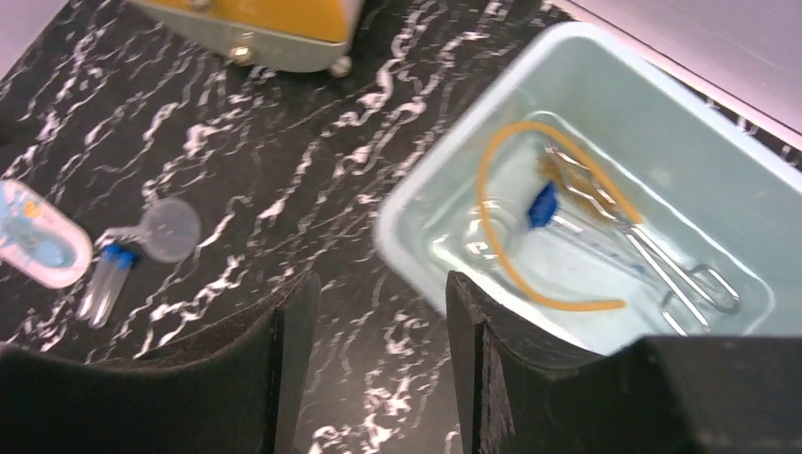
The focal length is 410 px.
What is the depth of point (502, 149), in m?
0.39
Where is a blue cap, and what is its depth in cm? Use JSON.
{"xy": [541, 212], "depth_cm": 36.0}
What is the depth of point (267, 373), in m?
0.09
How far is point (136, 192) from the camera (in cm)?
45.4
